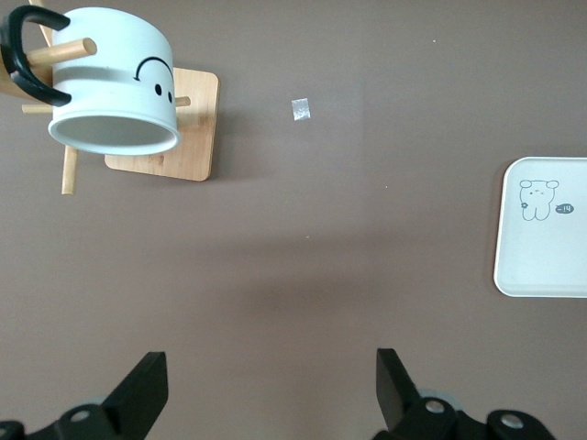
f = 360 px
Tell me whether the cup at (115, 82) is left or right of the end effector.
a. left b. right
a.
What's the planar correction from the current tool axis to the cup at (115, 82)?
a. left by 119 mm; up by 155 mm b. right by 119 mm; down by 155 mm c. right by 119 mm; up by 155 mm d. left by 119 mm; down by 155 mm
a.
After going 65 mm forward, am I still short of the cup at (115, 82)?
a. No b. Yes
b.
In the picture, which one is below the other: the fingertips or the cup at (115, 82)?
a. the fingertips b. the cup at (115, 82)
a.
